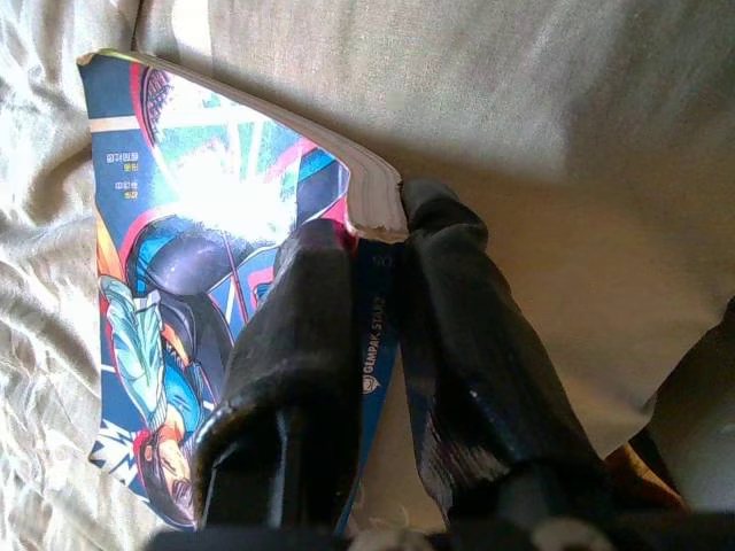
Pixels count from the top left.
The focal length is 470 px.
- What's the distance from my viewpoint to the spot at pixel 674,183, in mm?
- ~103 millimeters
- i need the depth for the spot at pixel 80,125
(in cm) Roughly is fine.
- ~18 centimeters
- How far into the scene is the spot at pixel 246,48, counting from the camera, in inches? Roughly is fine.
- ~5 inches
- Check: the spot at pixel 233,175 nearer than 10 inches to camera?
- yes
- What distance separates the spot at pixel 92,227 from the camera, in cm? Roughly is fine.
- ~20 centimeters
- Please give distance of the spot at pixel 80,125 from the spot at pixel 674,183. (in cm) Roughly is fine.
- ~21 centimeters
